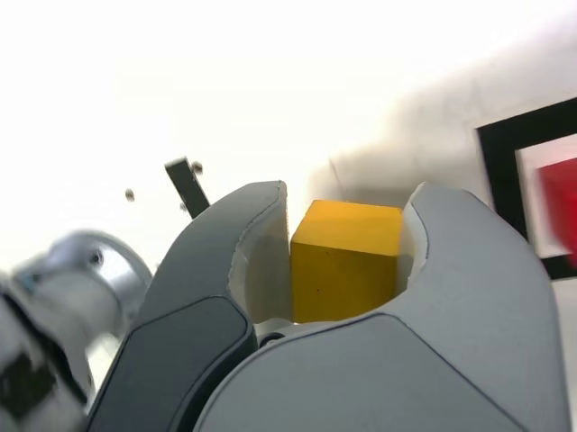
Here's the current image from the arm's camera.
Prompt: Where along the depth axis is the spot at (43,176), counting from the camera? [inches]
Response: 10.9 inches.

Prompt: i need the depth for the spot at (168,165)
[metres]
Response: 0.243 metres.

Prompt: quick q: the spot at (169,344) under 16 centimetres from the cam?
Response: Yes.

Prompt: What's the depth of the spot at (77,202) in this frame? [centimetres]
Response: 27.9 centimetres.

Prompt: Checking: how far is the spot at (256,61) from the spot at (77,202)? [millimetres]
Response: 186 millimetres.

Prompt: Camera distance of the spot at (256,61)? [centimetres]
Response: 20.0 centimetres.

